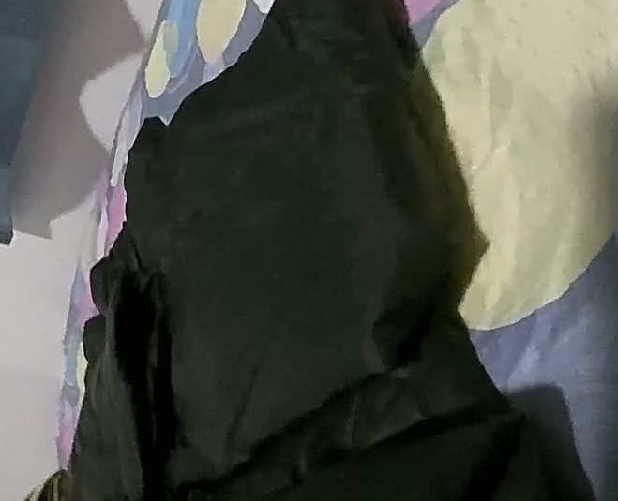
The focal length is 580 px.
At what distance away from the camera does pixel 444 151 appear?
0.457 feet

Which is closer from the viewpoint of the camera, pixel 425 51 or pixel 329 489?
pixel 329 489

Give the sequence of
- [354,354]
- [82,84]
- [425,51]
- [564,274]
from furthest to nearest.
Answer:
[82,84] > [425,51] > [354,354] > [564,274]

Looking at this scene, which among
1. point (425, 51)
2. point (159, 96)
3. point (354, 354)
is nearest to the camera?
point (354, 354)

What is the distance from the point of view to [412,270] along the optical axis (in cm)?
11.7

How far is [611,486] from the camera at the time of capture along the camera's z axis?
0.078 meters

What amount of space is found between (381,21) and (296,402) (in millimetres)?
109

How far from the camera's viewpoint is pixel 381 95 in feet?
0.457

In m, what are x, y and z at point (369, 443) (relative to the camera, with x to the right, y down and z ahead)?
(0.013, 0.039, 0.114)

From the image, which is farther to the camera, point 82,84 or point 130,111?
point 82,84

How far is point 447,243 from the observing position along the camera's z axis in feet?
0.387

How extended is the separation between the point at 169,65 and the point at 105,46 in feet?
1.046

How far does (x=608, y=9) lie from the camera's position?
96 millimetres

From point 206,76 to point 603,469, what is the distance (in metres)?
0.335

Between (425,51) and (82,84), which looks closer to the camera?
(425,51)

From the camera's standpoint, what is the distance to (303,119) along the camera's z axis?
16.8 cm

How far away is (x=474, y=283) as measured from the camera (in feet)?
0.395

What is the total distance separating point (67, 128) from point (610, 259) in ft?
2.766

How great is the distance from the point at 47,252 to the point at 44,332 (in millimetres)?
271

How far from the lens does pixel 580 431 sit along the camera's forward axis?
0.286 feet

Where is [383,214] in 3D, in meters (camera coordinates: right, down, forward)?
(0.016, -0.008, 0.124)

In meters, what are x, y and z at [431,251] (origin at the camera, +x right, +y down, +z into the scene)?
(0.025, 0.000, 0.117)

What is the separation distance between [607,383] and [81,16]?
2.491 ft
